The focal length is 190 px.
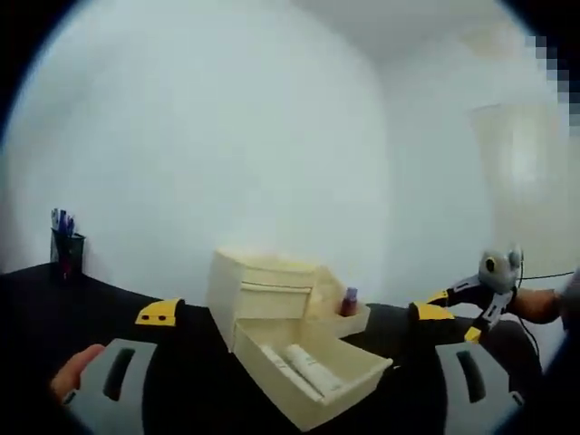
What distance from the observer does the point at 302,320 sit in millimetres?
304

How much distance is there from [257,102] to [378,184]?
62.9cm

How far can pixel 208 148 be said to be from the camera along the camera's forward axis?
426 mm

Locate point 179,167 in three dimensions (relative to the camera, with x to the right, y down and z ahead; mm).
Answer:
(-267, -118, 385)

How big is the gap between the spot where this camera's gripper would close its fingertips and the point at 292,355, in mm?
182

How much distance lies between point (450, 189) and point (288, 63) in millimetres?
847

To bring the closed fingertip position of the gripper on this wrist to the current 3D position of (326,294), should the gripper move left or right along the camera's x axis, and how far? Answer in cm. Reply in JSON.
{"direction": "right", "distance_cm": 9.2}

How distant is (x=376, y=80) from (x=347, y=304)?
55.23 inches

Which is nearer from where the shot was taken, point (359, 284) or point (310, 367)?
point (310, 367)

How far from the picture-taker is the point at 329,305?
41.8cm

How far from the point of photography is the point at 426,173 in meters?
0.718

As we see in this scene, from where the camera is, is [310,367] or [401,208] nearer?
[310,367]

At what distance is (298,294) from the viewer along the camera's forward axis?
0.992 ft

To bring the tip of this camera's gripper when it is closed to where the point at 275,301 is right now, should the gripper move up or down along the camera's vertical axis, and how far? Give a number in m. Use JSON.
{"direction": "down", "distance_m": 0.080}

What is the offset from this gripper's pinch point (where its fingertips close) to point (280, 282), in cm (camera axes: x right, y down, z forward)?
(-1.7, 5.0, 15.9)

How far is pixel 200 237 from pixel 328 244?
397 millimetres

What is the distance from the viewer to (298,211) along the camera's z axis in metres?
0.564

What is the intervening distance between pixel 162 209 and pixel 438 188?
980mm

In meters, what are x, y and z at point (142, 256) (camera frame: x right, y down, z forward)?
(-0.339, 0.087, 0.327)

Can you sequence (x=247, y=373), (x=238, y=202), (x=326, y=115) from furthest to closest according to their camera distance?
(x=326, y=115) > (x=238, y=202) > (x=247, y=373)

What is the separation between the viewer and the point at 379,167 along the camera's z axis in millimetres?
845

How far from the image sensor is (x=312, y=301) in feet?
1.418

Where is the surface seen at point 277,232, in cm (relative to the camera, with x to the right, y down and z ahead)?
(-4.3, 4.1, 52.2)

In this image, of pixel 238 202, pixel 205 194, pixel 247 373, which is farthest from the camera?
pixel 238 202

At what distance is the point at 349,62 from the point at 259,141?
3.006ft

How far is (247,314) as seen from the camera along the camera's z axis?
0.826ft

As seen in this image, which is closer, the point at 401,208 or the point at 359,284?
the point at 359,284
